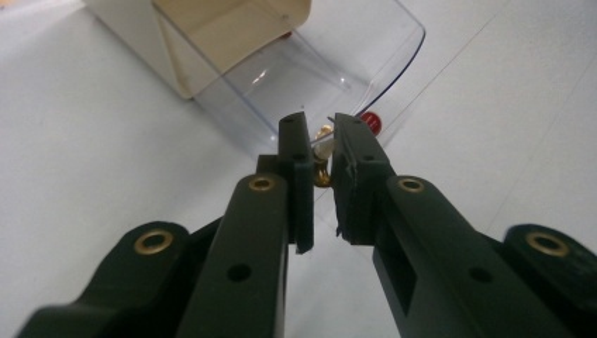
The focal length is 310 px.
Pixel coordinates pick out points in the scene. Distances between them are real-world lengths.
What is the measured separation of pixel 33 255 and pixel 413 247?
199mm

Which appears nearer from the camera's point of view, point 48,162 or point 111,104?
point 48,162

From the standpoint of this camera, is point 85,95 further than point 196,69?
Yes

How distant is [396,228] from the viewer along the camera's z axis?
0.237 ft

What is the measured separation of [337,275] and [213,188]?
3.60 inches

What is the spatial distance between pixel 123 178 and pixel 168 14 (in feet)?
0.419

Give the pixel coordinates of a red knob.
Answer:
[372,120]

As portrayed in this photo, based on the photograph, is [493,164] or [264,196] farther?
[493,164]

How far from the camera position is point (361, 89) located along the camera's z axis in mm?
238

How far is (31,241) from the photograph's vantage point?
0.168m

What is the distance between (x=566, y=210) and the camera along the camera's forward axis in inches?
7.99

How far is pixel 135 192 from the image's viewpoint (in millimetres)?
186

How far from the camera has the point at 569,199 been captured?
20.7cm

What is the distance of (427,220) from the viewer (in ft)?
0.221

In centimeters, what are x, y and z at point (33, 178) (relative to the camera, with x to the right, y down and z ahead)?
(-16.2, 0.5, 18.5)

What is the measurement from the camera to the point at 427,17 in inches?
11.20

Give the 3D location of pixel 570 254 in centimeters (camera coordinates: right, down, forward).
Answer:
(5.6, 1.7, 6.2)

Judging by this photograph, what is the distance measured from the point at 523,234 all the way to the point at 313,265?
122 millimetres
